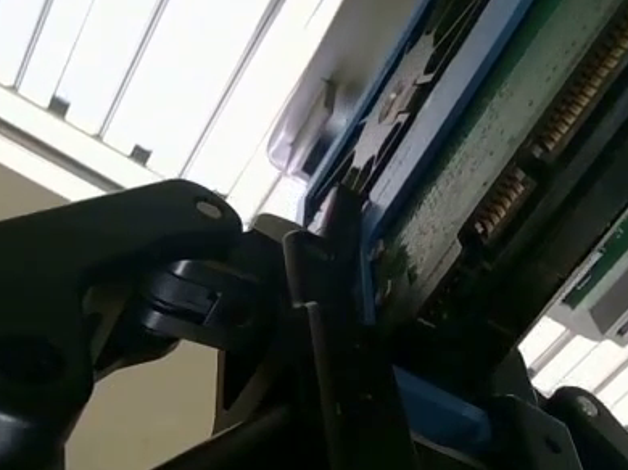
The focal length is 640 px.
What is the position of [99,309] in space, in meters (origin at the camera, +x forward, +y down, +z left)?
(0.094, 0.011, 0.031)

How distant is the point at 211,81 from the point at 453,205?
196mm

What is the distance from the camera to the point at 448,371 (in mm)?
113

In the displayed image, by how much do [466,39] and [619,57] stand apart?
0.06 metres

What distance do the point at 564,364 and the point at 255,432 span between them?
0.31 metres

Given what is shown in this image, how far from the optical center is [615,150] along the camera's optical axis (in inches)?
3.80

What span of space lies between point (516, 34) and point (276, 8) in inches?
6.63

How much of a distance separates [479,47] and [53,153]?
0.797 feet

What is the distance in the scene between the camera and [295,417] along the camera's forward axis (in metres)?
0.09

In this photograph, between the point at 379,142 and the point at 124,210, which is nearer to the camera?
the point at 124,210

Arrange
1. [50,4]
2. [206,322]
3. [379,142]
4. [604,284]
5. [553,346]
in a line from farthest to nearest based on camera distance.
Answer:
[553,346] > [604,284] > [50,4] > [379,142] > [206,322]

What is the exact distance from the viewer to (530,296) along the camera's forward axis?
0.349 ft

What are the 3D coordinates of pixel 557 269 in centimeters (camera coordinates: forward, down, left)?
(10.4, 0.6, -4.1)

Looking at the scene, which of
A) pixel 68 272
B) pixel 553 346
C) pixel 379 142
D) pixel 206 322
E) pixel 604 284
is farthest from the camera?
pixel 553 346

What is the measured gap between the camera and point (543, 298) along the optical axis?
106mm

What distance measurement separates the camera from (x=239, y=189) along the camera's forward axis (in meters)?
0.31

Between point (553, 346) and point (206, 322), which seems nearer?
point (206, 322)

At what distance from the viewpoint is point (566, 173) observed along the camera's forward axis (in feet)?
0.33

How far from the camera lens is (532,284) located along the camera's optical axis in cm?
10.6

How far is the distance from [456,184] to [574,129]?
2.4 cm

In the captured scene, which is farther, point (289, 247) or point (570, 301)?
point (570, 301)

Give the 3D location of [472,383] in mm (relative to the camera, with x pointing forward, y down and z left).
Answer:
(113, 27, -29)

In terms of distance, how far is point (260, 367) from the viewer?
101mm
